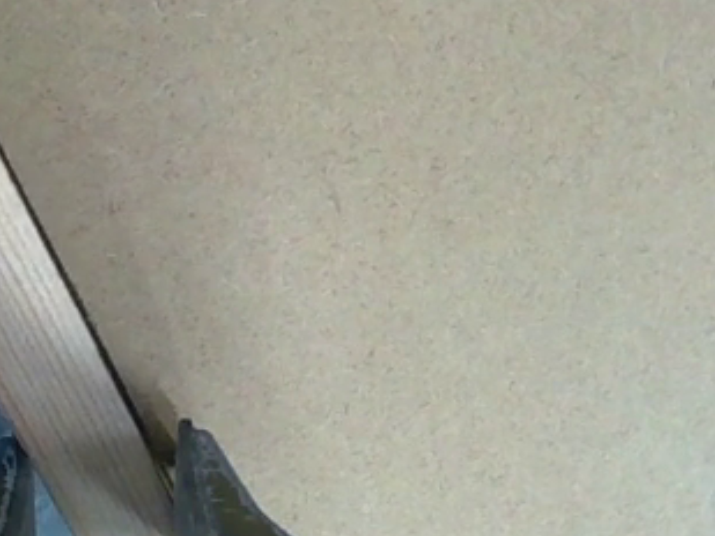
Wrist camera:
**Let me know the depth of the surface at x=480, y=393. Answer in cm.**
18.0 cm.

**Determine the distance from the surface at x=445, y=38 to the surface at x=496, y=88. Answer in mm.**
12 mm.

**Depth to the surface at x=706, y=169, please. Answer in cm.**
18.7 cm.

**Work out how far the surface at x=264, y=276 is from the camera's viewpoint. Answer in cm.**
15.4 cm.

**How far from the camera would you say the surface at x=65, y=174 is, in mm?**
135 mm.

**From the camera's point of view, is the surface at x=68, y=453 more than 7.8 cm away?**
Yep.

